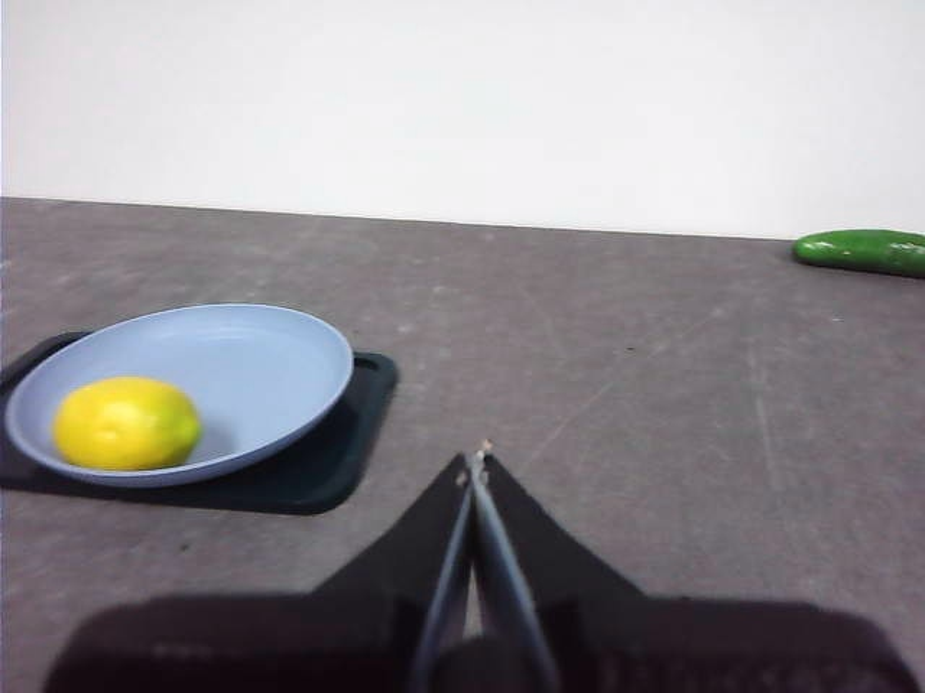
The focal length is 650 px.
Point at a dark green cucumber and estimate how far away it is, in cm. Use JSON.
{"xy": [862, 250], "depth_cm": 67.7}
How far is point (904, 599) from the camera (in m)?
0.318
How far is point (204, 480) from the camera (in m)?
0.371
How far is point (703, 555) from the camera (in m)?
0.340
